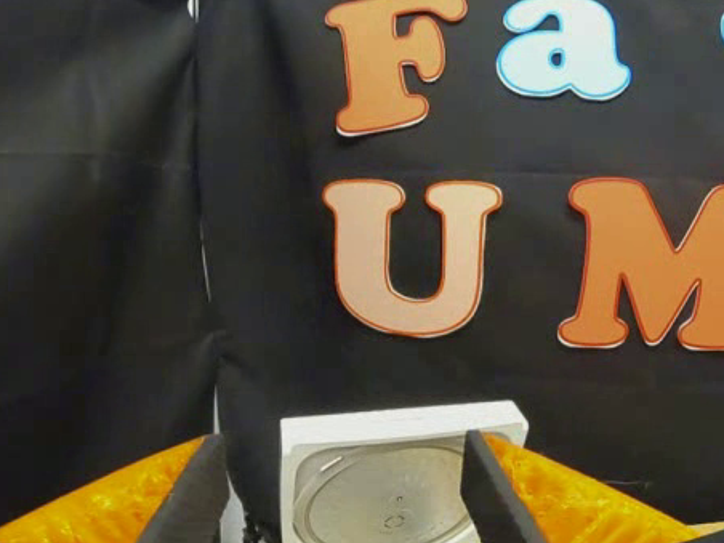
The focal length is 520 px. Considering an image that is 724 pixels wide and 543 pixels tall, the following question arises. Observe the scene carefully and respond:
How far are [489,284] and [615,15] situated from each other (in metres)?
0.605

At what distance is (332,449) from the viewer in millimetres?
420

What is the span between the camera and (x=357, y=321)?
3.143ft

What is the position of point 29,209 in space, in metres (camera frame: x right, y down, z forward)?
(-0.495, -0.098, 0.645)

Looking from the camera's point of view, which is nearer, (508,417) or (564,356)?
(508,417)

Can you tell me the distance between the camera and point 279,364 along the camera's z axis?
1.030 metres

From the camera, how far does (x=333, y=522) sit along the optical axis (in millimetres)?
465

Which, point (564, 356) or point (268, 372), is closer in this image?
point (564, 356)

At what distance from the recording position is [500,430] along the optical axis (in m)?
0.450

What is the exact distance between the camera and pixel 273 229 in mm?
1003

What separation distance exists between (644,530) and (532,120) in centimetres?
83.2

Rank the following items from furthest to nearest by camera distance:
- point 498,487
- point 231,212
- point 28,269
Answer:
point 231,212 → point 28,269 → point 498,487

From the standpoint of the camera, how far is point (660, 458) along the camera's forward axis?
0.758m

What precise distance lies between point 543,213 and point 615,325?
24.8 centimetres

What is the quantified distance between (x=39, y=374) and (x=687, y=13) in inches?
51.28

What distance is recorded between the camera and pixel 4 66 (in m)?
0.570

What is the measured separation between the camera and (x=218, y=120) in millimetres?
1023

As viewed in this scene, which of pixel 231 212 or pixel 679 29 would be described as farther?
pixel 231 212

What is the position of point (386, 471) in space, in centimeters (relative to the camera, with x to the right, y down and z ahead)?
(2.5, 21.6, 45.2)

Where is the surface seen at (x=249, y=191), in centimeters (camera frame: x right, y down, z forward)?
(-23.0, -18.4, 101.2)

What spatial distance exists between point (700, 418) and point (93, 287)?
108.3 cm

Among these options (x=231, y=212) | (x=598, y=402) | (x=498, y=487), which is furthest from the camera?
(x=231, y=212)

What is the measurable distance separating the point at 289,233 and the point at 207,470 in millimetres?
875
